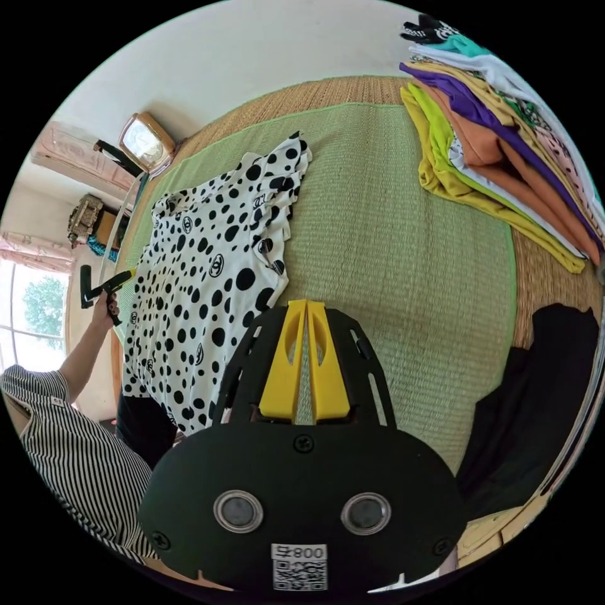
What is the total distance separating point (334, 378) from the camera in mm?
70

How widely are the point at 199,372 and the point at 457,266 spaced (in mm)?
338

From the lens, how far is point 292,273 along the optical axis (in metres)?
0.189

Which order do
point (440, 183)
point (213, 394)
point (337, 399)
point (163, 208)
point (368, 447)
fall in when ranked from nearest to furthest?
point (368, 447) < point (337, 399) < point (440, 183) < point (213, 394) < point (163, 208)

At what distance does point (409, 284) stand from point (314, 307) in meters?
0.097

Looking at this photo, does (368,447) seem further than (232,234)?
No

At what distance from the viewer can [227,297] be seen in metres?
0.218

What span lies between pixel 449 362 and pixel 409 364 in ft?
0.128

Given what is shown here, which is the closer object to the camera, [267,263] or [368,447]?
[368,447]

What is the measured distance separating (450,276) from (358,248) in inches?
3.71

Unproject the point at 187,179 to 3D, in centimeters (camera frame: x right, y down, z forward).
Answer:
(-32.4, -35.0, 34.4)

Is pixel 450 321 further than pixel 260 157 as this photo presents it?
No

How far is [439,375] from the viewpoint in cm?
12.3

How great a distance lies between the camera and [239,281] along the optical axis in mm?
206

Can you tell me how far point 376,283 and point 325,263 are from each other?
55 millimetres

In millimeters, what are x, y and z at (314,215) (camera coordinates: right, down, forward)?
(11, -105, 187)

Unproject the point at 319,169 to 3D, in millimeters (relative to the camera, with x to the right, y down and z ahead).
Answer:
(19, -181, 191)

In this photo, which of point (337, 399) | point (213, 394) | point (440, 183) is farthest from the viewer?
point (213, 394)

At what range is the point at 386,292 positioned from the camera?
0.495 ft

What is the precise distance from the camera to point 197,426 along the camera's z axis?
208 mm

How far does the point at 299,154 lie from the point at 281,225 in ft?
0.407

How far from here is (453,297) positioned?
0.416 feet

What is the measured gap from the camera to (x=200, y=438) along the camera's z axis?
42 mm
